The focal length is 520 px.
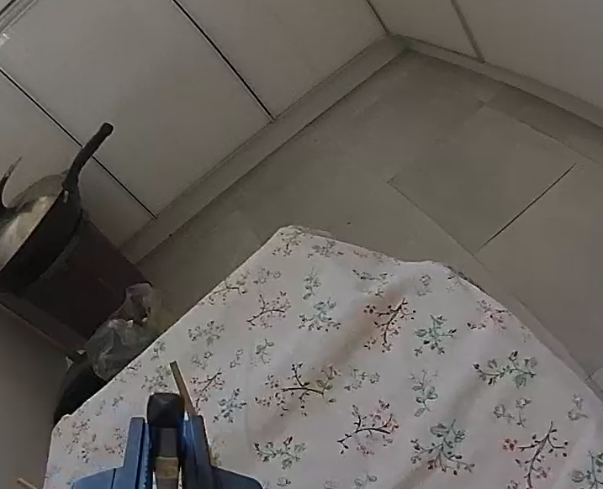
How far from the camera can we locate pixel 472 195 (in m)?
0.933

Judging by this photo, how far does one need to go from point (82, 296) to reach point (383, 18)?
41.01 inches

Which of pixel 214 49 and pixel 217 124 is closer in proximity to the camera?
pixel 214 49

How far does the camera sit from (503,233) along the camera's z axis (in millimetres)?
840

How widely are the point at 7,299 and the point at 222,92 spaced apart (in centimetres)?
71.9

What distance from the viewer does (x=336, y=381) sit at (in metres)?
0.483

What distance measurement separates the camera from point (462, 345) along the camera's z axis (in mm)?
437

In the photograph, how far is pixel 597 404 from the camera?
0.342 metres

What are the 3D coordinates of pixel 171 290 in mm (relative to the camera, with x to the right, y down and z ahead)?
(-320, 112, 1246)

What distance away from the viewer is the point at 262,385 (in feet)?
1.681

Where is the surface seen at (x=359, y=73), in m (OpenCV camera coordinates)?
(0.177, -0.469, 1.380)

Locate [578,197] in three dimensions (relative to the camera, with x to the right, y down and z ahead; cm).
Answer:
(47.9, -9.2, 79.4)

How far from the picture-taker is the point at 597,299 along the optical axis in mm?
666

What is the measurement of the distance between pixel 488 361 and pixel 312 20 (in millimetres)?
1075

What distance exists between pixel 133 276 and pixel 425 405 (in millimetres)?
910

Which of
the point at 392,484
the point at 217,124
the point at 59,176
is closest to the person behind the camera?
the point at 392,484

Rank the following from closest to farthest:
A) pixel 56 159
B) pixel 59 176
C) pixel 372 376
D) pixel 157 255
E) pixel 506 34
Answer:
pixel 372 376 < pixel 506 34 < pixel 59 176 < pixel 56 159 < pixel 157 255

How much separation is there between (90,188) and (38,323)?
1.266 feet

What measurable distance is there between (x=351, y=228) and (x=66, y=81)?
2.397ft

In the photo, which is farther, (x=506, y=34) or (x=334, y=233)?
(x=334, y=233)

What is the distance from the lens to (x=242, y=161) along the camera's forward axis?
1379 millimetres

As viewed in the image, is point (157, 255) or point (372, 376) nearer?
point (372, 376)

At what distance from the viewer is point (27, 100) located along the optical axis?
1.067 meters
